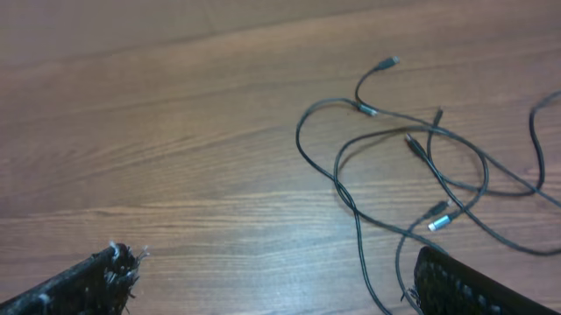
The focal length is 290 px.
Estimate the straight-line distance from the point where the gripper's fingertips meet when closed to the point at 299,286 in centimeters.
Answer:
31.8

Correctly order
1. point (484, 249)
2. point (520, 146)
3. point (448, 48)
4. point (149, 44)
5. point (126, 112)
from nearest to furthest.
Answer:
1. point (484, 249)
2. point (520, 146)
3. point (448, 48)
4. point (126, 112)
5. point (149, 44)

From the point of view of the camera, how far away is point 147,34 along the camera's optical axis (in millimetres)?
624

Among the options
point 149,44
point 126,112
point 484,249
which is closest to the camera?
point 484,249

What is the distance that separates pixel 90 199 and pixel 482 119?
65.9 centimetres

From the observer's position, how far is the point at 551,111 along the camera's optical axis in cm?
43.3

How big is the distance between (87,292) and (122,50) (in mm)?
712

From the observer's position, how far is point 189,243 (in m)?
0.426

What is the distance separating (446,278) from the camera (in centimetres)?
7.9

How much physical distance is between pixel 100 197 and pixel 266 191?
0.954ft

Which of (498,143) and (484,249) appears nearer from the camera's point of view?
(484,249)

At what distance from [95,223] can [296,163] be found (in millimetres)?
344

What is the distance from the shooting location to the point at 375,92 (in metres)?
0.497

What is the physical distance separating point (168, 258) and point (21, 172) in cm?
36.4

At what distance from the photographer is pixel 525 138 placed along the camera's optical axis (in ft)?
1.380

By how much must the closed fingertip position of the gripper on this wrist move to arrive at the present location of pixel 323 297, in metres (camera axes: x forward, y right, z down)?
(0.274, 0.059, 0.149)

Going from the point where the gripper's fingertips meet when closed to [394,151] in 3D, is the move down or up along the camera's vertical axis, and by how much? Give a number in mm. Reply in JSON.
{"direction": "up", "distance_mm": 42}

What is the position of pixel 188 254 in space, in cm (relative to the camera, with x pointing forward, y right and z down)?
(42.0, -13.2, 14.5)

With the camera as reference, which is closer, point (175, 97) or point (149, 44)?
point (175, 97)

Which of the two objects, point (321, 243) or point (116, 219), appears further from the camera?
point (116, 219)

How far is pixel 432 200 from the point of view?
1.317ft

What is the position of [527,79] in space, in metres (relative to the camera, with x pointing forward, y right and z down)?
(0.464, 0.410, -0.127)

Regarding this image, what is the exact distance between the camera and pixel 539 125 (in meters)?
0.426

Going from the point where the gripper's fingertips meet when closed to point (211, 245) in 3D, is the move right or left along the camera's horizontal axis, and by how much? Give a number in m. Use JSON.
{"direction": "left", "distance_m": 0.098}

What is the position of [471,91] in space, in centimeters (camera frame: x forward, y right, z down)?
(46.9, 32.2, -10.8)

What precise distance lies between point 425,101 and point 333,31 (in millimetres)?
236

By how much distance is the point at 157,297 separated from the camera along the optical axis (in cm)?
40.0
